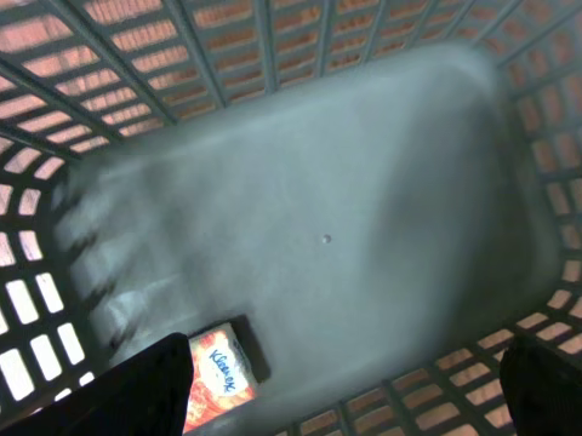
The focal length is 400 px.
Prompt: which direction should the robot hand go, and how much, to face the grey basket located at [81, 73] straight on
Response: Left 12.2 cm, then up 5.3 cm.

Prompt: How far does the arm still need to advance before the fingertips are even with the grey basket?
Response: 12.2 cm.

